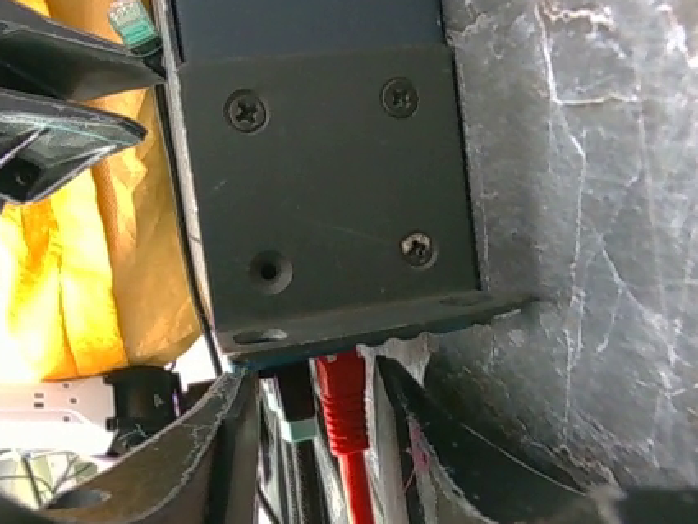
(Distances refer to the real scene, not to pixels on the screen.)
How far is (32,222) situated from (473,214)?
0.496m

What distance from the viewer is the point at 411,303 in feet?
0.334

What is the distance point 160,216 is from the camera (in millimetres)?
569

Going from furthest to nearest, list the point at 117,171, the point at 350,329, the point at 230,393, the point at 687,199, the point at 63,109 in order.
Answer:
1. the point at 117,171
2. the point at 63,109
3. the point at 230,393
4. the point at 350,329
5. the point at 687,199

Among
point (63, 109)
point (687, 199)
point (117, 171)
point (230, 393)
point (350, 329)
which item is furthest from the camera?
point (117, 171)

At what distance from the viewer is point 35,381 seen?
0.590m

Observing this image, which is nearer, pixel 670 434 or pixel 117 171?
pixel 670 434

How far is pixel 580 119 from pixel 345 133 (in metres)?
0.036

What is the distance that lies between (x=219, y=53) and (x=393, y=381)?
6.9 centimetres

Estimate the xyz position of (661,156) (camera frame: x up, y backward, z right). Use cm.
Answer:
(1.0, -6.4, 3.1)

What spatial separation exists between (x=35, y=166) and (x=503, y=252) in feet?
0.781

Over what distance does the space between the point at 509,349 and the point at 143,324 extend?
0.564 metres

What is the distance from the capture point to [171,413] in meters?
0.634

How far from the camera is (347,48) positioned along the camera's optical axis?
0.099 meters

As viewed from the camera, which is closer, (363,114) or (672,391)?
(672,391)

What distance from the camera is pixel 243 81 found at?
9.5 centimetres

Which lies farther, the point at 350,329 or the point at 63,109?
the point at 63,109

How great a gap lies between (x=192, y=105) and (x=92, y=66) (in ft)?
0.614

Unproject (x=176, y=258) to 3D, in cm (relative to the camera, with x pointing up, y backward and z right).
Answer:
(0.3, -60.9, -16.5)

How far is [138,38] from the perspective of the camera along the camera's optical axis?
21.2 centimetres

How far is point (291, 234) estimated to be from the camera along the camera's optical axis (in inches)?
3.83

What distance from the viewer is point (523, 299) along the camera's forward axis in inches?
3.64

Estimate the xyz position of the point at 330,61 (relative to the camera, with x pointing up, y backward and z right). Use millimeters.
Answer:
(30, -98, -3)
